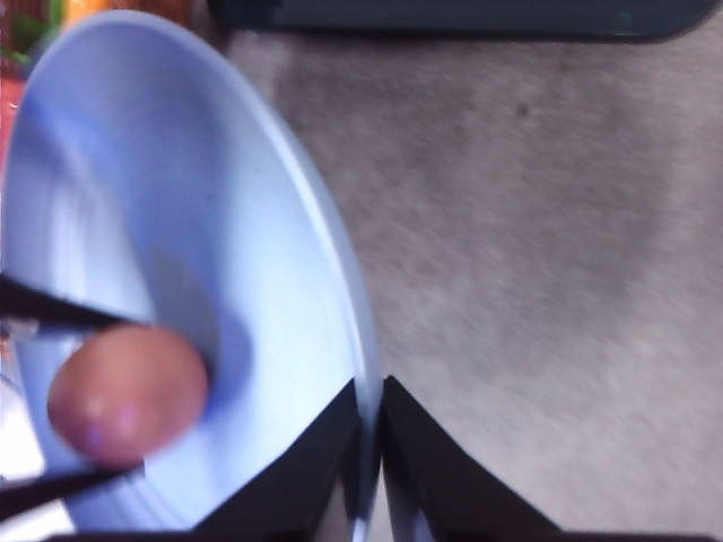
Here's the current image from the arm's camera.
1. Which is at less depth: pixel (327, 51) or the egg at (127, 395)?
The egg at (127, 395)
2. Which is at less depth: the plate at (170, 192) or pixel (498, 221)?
The plate at (170, 192)
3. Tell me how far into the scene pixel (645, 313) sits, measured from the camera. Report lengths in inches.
7.5 in
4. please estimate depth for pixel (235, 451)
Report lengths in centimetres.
16.8 cm
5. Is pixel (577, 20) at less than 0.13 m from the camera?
No
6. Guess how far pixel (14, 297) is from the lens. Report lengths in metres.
0.168 m
